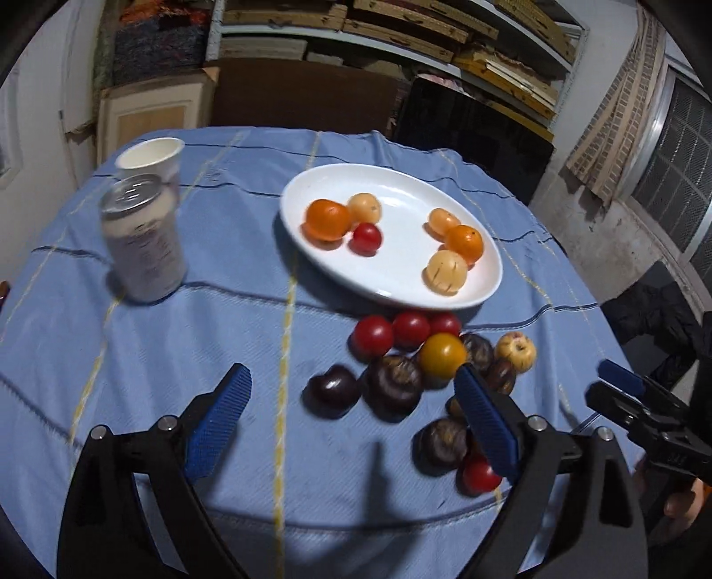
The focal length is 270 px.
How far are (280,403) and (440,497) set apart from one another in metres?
0.129

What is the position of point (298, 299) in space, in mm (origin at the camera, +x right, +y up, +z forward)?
(-44, -5, 224)

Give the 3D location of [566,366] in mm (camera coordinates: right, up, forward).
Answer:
(260, -88, 247)

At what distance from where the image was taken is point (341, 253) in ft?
0.864

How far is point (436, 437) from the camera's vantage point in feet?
0.499

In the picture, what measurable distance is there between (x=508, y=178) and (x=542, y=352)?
4.747 ft

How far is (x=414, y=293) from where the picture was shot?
0.830 feet

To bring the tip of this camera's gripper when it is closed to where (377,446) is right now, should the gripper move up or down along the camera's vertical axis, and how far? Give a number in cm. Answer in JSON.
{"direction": "down", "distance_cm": 6.7}

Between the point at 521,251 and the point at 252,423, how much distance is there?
0.432 meters

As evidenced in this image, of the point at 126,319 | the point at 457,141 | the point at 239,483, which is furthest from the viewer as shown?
the point at 457,141

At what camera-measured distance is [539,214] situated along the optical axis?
1421 millimetres

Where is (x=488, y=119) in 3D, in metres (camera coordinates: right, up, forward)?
(0.671, 0.858, 1.021)

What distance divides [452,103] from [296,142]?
963 millimetres

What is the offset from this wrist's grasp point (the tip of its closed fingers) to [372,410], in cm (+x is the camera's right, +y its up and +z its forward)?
(1.4, -4.6, 4.7)

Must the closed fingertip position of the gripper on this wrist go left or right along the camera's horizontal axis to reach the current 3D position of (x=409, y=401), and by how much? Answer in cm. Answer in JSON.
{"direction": "right", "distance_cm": 3.8}

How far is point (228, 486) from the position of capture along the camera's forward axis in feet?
0.394

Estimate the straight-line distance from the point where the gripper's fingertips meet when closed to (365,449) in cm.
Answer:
7.3

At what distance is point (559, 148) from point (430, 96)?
94.7 centimetres

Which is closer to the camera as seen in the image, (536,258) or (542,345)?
(542,345)

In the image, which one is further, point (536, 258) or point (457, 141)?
point (457, 141)

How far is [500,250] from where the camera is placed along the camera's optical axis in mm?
373

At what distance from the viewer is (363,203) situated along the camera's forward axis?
27.5cm

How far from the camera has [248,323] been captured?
19.8 cm

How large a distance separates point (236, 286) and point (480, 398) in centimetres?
19.9

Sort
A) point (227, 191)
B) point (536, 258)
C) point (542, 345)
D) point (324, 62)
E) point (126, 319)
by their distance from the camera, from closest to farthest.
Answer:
point (126, 319) → point (542, 345) → point (227, 191) → point (536, 258) → point (324, 62)

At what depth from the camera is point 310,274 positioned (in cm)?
24.3
